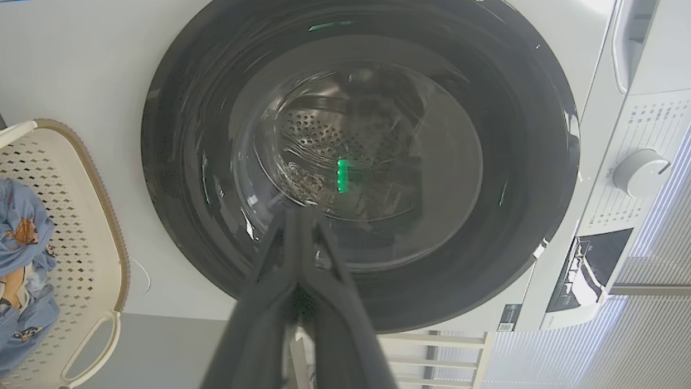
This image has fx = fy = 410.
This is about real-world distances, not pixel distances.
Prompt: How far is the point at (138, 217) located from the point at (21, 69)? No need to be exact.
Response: 231 millimeters

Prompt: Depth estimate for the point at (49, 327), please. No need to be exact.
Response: 500 millimeters

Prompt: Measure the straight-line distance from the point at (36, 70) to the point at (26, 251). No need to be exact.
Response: 200 millimeters

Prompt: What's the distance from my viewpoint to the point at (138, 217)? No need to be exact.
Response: 545 millimeters

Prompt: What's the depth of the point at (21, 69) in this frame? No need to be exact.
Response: 416 millimeters

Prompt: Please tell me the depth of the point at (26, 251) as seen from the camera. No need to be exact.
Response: 407 millimeters

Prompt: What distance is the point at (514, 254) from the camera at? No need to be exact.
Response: 497 millimeters

